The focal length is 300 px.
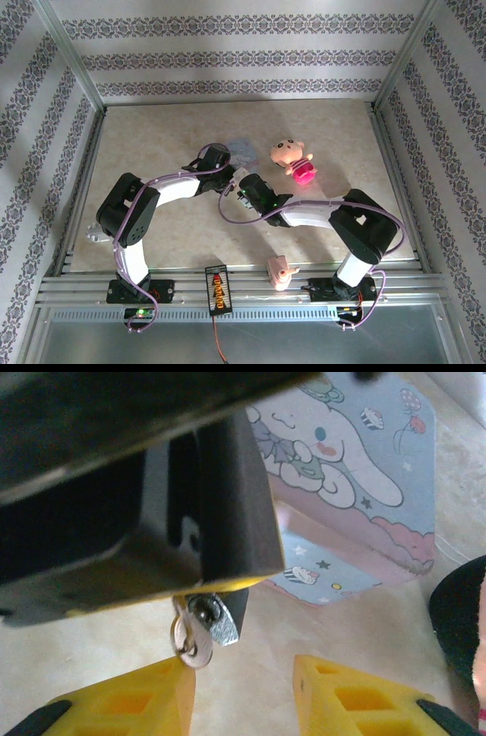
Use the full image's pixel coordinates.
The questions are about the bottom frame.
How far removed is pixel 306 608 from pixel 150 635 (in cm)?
9.2

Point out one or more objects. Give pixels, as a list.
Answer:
- padlock (222, 616)

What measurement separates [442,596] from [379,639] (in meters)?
0.057

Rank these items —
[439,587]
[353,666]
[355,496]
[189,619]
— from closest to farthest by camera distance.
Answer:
[189,619]
[355,496]
[353,666]
[439,587]

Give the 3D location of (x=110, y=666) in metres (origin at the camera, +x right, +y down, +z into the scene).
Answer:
(-0.060, 0.050, 0.134)

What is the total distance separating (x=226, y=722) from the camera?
0.143 m

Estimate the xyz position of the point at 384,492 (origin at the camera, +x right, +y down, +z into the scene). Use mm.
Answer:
(62, -29, 131)

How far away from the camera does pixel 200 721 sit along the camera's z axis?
0.139 m

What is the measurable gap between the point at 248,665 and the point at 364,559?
0.081 m

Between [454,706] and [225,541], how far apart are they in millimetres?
229

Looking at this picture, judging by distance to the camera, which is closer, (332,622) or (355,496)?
(355,496)

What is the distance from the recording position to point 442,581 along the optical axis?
21.0 centimetres

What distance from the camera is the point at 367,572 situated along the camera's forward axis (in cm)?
13.0

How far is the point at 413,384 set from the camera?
1.151ft

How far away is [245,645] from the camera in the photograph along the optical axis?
0.161 meters

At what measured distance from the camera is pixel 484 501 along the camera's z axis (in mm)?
312

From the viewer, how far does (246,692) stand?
15.2cm

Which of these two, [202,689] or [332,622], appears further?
[332,622]
